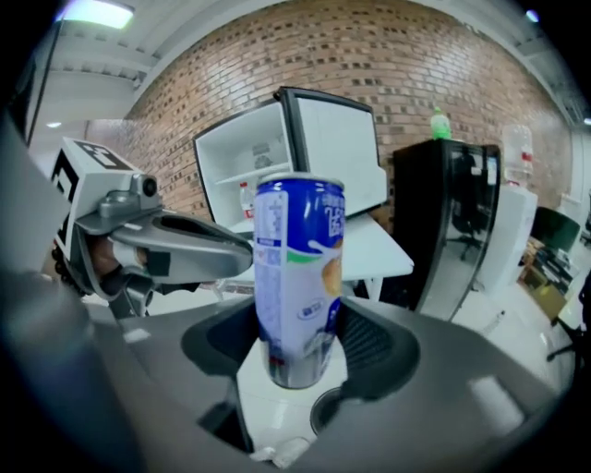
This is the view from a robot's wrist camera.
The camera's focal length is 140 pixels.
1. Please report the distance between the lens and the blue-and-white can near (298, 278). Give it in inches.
2.4 in
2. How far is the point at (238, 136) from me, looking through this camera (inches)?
20.0 in
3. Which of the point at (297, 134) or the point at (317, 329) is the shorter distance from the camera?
the point at (317, 329)
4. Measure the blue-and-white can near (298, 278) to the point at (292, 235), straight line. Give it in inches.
0.8 in
